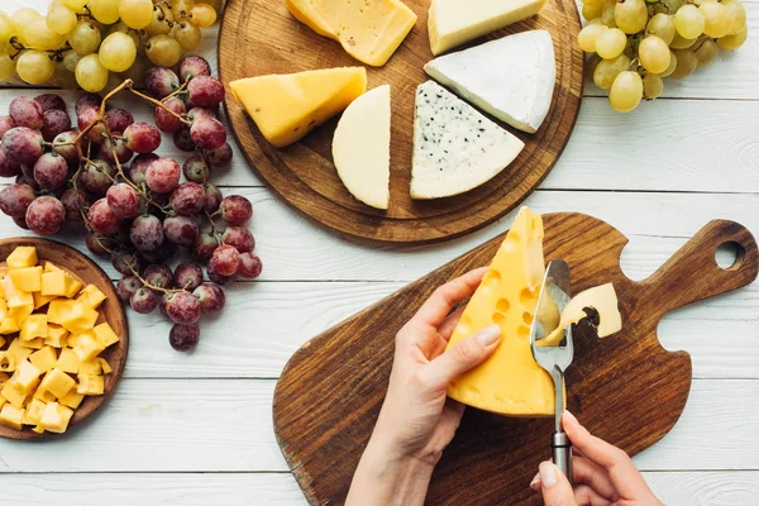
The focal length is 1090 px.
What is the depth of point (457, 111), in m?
0.90
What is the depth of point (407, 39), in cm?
91.1
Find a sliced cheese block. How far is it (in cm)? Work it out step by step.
Location: (514, 319)
Opposite edges: (501, 413), (524, 208)
Size in the image = √((524 - 501)² + (413 - 208)²) = 206 px
Physical size ≈ 15.3 cm
Distance = focal length · physical size / size in the image = 1090 · 15.3 / 206 = 81.0 cm
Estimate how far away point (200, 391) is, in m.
0.89
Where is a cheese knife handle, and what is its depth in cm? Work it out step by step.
Location: (563, 454)
Opposite edges: (558, 433), (571, 483)
Size in the image = √((571 - 558)² + (483 - 433)²) = 52 px
Physical size ≈ 3.6 cm
Distance = focal length · physical size / size in the image = 1090 · 3.6 / 52 = 75.5 cm
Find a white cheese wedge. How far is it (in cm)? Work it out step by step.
Location: (504, 77)
Opposite edges: (424, 67), (554, 82)
Size in the image = √((554 - 424)² + (82 - 67)²) = 131 px
Physical size ≈ 10.8 cm
Distance = focal length · physical size / size in the image = 1090 · 10.8 / 131 = 89.9 cm
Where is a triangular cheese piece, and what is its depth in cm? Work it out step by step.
Location: (297, 100)
Opposite edges: (248, 111), (366, 85)
Size in the image = √((366 - 248)² + (111 - 85)²) = 121 px
Physical size ≈ 9.6 cm
Distance = focal length · physical size / size in the image = 1090 · 9.6 / 121 = 86.5 cm
